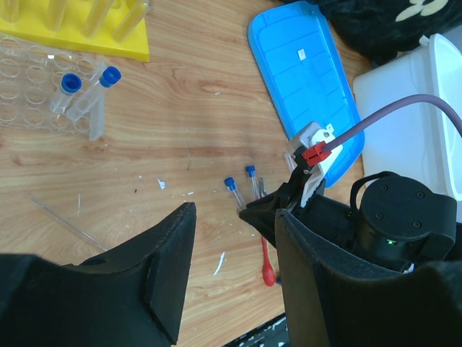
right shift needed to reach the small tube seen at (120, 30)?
No
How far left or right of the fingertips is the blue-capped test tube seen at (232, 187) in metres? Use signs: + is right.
-0.008
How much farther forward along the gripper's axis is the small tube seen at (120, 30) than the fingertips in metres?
0.220
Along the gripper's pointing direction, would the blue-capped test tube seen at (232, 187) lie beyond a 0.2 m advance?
No
